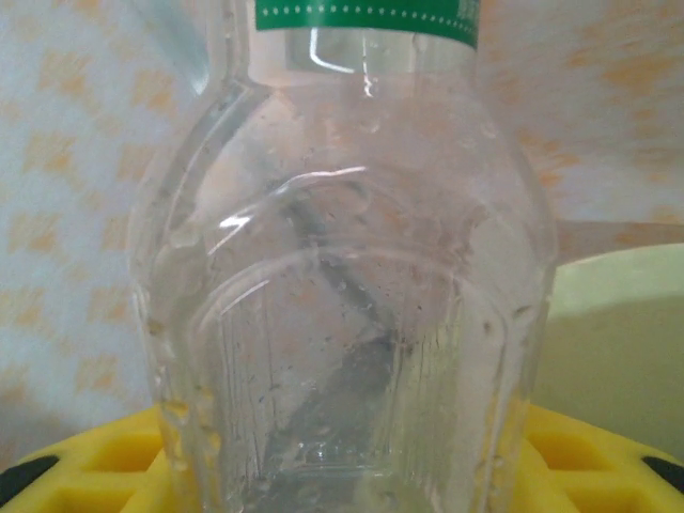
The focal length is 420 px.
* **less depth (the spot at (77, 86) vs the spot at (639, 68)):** the spot at (639, 68)
